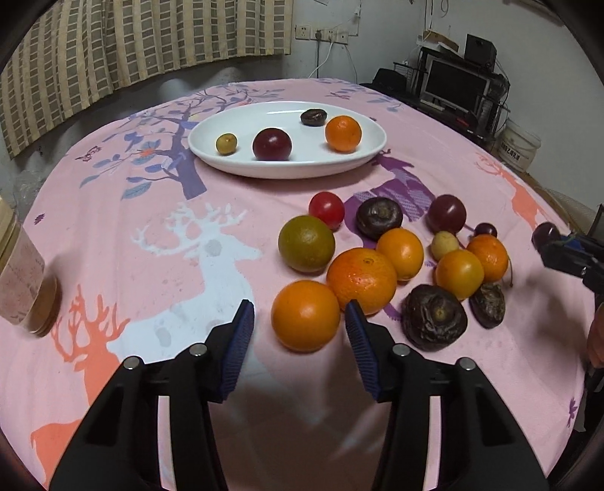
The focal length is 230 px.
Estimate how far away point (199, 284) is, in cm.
15.0
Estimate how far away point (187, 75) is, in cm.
72.2
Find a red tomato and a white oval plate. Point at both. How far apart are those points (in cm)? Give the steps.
Red tomato: at (325, 205), depth ≈ 17.7 cm
White oval plate: at (248, 127), depth ≈ 31.8 cm
Difference in the image plane ≈ 18.2 cm
Depth difference = 31.8 − 17.7 = 14.1 cm
Total distance = √(difference in the image plane² + depth difference²) = √(18.2² + 14.1²) = 23.0 cm
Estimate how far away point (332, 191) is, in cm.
22.2
